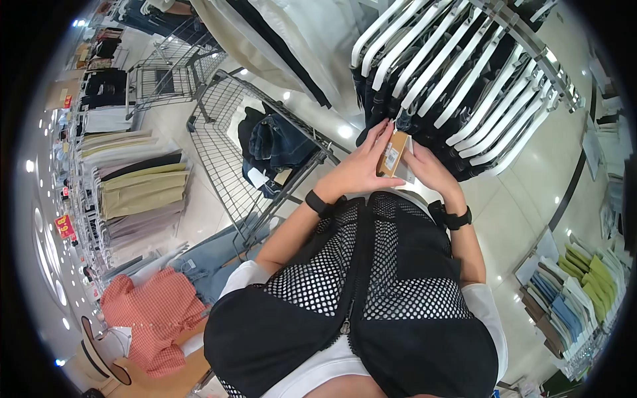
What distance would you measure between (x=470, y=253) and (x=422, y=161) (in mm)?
214

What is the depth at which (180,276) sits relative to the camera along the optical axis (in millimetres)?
649

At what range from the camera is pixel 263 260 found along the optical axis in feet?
1.343

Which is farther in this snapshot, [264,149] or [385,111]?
[264,149]

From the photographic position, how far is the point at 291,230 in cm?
41.5

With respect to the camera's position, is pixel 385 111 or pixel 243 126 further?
pixel 243 126

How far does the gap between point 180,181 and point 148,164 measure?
1.365 feet

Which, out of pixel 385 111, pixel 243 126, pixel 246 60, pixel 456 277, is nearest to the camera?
pixel 456 277

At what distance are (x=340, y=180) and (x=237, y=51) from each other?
63.3 cm

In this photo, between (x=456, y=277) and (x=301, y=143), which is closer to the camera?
(x=456, y=277)

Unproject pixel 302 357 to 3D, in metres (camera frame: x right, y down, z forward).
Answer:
(-0.024, 0.149, 0.159)

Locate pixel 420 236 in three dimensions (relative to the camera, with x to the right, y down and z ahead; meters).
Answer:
(0.166, 0.054, 0.330)

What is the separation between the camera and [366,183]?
1.285 feet

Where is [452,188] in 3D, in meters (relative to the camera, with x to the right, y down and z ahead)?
(0.235, -0.031, 0.327)

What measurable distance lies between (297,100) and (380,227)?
4.826 ft

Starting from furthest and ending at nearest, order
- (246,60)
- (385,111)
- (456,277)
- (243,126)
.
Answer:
(243,126), (246,60), (385,111), (456,277)

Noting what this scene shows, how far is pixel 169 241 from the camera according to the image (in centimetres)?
203.0

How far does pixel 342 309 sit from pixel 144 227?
211.7 cm

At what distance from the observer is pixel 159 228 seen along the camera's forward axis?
1637 mm

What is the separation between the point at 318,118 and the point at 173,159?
141.5 cm

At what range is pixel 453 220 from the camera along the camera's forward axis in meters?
0.345

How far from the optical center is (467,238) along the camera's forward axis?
334mm

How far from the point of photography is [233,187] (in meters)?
0.901
